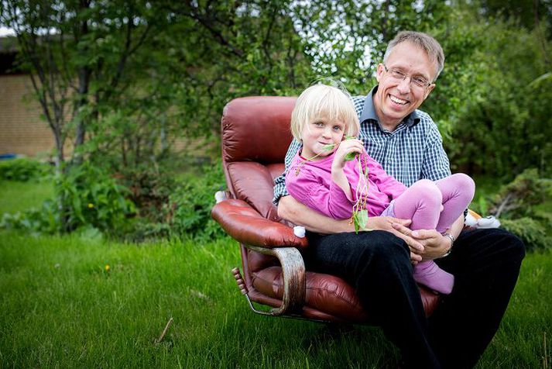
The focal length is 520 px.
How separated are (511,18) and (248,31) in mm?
7718

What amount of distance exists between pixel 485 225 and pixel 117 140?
444 centimetres

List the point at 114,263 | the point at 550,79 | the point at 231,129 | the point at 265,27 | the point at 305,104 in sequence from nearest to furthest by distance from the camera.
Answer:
the point at 305,104
the point at 231,129
the point at 114,263
the point at 265,27
the point at 550,79

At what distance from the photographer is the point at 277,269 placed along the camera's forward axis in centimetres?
250

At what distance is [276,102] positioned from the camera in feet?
10.4

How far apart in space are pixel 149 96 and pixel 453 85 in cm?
321

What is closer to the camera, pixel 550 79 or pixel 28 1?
pixel 28 1

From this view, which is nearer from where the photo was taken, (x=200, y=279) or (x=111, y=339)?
(x=111, y=339)

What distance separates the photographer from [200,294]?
3365 mm

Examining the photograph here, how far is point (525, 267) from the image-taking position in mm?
3904

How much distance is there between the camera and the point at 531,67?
837 cm

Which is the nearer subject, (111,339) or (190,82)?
(111,339)

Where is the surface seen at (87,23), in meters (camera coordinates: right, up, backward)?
(-1.98, 1.69, -5.47)

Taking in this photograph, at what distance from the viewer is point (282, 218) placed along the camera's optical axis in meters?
2.59

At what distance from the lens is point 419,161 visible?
2.83 metres

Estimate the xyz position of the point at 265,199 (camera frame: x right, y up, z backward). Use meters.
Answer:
(-0.06, -0.09, -2.94)

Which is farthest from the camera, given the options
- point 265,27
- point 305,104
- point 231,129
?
point 265,27

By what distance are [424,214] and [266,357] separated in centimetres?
105

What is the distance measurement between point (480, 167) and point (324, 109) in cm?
661

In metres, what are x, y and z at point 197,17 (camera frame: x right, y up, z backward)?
(-0.80, 1.68, -5.25)

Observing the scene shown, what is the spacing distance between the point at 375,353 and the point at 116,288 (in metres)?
1.79

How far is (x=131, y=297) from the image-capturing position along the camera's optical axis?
331 centimetres

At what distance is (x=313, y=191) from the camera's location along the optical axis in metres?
2.38
